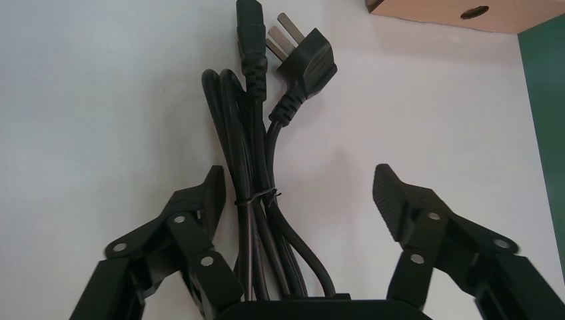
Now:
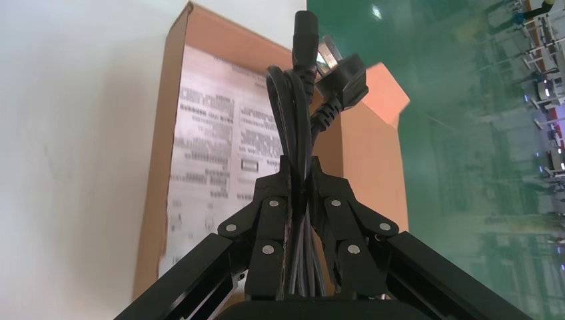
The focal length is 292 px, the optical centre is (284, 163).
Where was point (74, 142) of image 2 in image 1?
out of view
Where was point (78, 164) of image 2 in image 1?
out of view
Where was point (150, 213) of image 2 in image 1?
out of view
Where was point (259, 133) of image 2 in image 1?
out of view
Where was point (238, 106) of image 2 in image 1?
out of view
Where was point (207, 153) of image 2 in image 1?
out of view
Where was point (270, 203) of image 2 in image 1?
on the gripper
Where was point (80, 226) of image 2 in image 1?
out of view
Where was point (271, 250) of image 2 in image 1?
on the gripper
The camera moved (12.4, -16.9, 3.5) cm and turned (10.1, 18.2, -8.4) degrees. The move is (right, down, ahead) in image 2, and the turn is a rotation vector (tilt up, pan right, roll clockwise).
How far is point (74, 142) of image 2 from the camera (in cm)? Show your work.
In image 1: out of view, so can't triangulate
Depth ≈ 21.2 cm
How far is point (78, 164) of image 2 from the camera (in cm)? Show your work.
In image 1: out of view, so can't triangulate
Depth ≈ 21.2 cm
